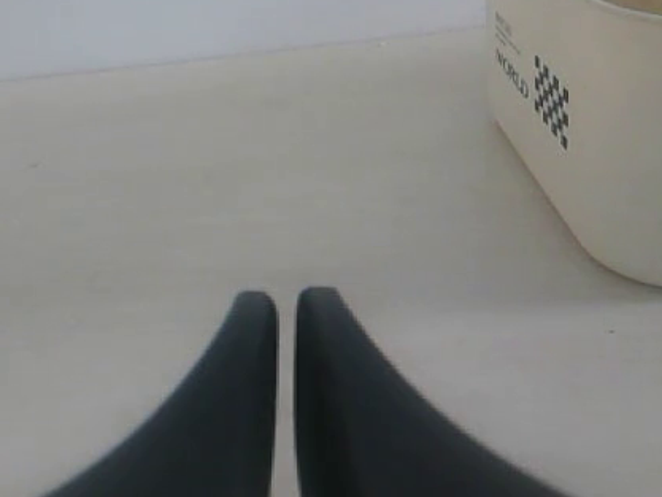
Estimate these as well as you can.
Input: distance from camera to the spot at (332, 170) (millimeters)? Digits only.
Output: 513
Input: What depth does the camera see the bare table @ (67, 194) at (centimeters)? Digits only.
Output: 51.7
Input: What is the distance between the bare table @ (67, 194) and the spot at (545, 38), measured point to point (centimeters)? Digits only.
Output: 31.9
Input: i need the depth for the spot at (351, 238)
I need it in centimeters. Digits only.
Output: 45.3
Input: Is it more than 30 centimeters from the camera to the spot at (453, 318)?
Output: Yes.
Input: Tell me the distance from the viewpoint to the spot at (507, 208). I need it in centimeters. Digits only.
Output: 46.3
